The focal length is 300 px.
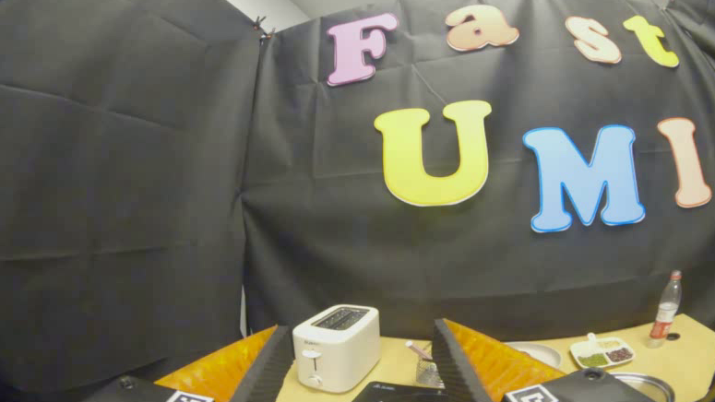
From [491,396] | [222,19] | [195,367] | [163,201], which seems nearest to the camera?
[491,396]

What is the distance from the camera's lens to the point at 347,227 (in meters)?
0.91

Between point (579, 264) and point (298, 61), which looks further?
point (298, 61)

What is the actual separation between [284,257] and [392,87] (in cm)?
76.3

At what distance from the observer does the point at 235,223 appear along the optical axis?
0.97 meters

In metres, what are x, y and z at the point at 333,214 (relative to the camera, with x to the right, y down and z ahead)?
(-0.075, 0.048, 0.925)

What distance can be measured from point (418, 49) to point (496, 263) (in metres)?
0.87

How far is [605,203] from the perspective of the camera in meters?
0.63

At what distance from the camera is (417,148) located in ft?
2.81

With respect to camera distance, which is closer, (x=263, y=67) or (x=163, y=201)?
(x=163, y=201)

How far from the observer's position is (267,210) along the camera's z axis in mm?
1003

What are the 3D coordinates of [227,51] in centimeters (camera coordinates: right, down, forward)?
(-57.1, -75.3, 105.7)

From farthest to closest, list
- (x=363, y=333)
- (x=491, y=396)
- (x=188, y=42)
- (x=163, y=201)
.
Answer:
1. (x=188, y=42)
2. (x=163, y=201)
3. (x=363, y=333)
4. (x=491, y=396)

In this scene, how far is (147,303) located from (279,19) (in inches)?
112.60

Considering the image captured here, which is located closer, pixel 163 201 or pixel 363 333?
pixel 363 333

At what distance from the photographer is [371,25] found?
104.0 centimetres

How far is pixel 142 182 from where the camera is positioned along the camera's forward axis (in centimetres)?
69.4

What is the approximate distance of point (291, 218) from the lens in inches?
38.22

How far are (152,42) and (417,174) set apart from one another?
106.6 cm

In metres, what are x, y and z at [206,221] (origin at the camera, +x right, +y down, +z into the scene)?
(-0.492, 0.077, 0.869)

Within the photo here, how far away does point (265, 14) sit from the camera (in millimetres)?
2107

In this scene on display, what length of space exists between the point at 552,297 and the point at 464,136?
59.2 cm

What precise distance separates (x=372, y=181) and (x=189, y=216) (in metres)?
0.59
